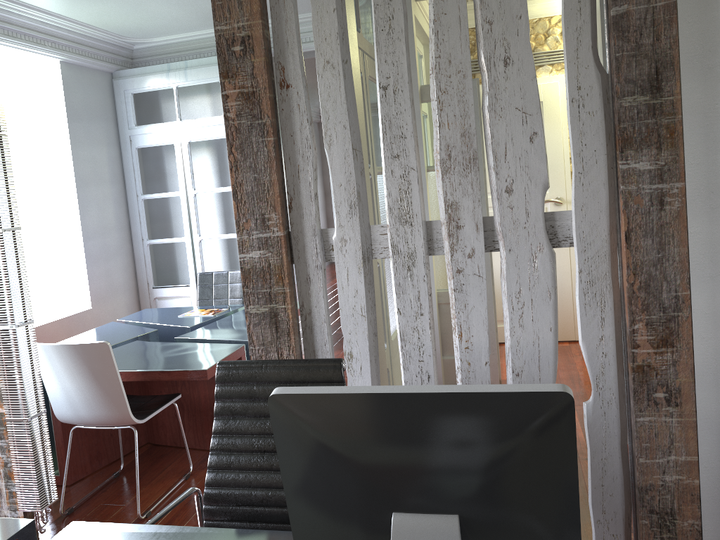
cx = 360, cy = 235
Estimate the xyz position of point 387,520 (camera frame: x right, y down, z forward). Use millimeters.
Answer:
(45, 464, 1012)

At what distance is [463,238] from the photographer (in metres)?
2.07

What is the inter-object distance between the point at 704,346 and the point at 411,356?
91 cm

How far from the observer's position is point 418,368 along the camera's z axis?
2.15 meters

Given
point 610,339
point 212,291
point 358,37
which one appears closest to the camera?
point 610,339

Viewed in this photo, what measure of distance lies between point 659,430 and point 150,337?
332 cm

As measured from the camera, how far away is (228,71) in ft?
7.07

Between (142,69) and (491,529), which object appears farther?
(142,69)

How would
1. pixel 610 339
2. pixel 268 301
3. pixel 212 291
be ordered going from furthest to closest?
pixel 212 291 > pixel 268 301 > pixel 610 339

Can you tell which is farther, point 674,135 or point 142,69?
point 142,69

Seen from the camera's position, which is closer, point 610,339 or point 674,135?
point 674,135

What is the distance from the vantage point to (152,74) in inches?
226

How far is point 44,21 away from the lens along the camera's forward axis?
4.72m

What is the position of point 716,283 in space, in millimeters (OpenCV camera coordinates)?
(1069, 145, 1865)

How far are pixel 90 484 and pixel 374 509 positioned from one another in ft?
10.1

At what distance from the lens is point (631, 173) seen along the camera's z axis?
1.89 m

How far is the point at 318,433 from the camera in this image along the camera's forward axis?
1008mm

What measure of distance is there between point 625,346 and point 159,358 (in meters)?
2.53

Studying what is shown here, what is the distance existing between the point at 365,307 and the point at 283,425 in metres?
1.16

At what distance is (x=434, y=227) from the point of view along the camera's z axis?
2106mm

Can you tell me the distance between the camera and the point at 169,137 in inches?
227

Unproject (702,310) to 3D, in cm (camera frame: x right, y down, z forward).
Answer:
(103, 23, 188)

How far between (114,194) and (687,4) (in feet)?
16.8
